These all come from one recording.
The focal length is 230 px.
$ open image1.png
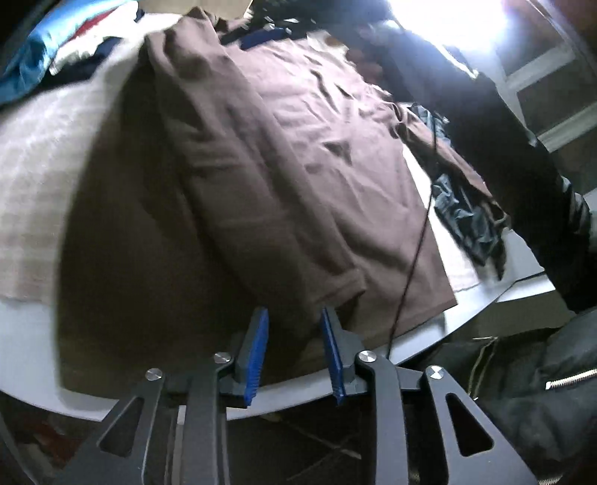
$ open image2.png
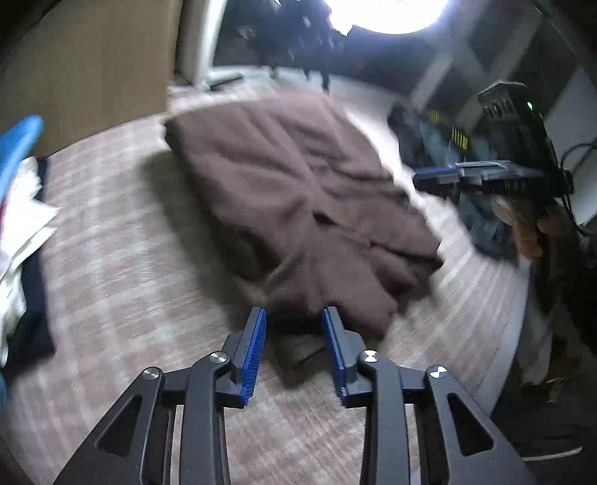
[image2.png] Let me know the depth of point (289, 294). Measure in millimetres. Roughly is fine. 153
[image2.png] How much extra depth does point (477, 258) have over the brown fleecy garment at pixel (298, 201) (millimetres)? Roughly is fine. 143
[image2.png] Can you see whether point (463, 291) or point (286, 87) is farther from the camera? point (286, 87)
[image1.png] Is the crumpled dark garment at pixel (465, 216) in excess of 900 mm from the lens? No
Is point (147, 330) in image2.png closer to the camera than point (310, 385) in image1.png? Yes
